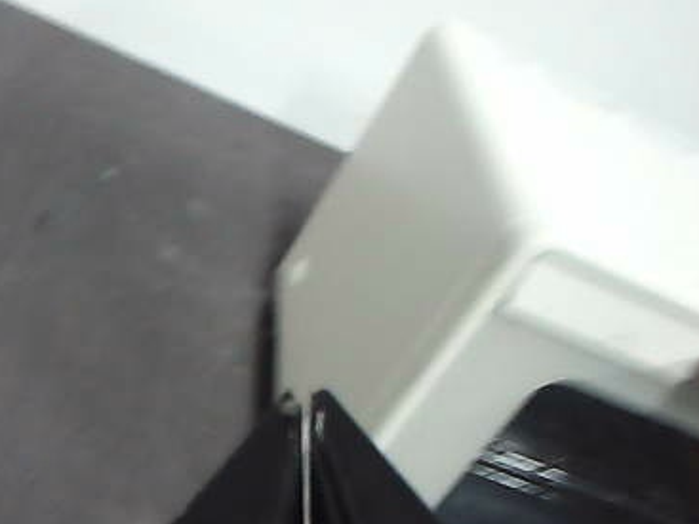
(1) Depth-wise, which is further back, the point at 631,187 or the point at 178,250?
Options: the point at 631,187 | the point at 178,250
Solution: the point at 178,250
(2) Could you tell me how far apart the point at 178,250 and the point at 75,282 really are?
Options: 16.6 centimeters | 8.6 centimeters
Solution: 8.6 centimeters
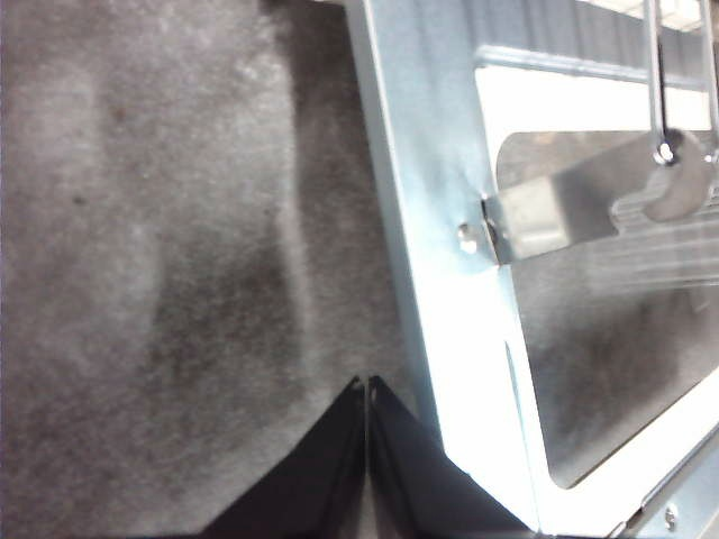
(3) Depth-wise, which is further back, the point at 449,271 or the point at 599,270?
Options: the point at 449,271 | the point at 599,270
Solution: the point at 599,270
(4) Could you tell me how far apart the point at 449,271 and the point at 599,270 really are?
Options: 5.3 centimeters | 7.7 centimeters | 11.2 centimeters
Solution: 11.2 centimeters
